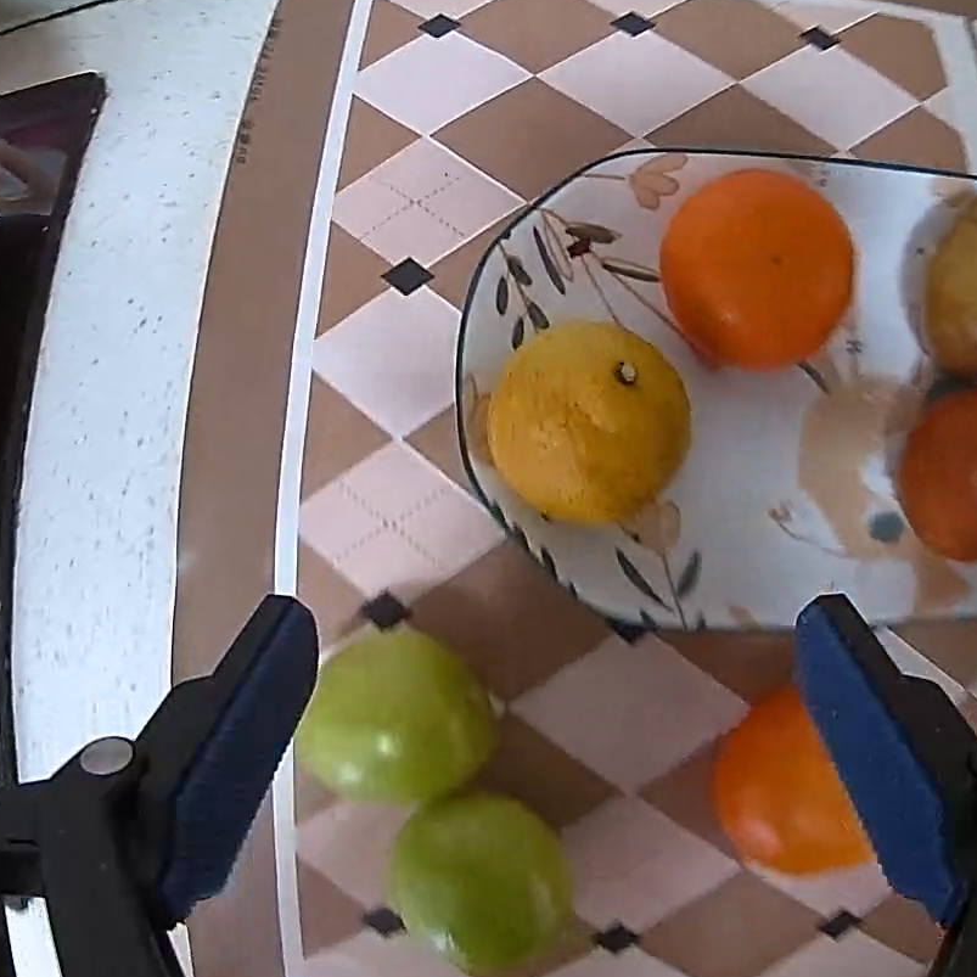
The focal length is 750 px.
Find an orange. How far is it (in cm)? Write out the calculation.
Location: (759, 257)
Endpoints: (714, 182), (803, 359)
Size in pixels = √((803 - 714)² + (359 - 182)²) = 198 px
True size ≈ 5.9 cm
Depth = focal length · true size / size in pixels = 750 · 5.9 / 198 = 22.3 cm
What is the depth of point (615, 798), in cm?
22.7
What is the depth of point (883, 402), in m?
0.244
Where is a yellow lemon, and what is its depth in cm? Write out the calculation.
Location: (590, 411)
Endpoints: (516, 351), (657, 492)
Size in pixels = √((657 - 516)² + (492 - 351)²) = 199 px
True size ≈ 5.5 cm
Depth = focal length · true size / size in pixels = 750 · 5.5 / 199 = 20.7 cm
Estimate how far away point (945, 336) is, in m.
0.212
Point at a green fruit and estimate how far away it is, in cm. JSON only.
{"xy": [400, 724], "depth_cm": 19.2}
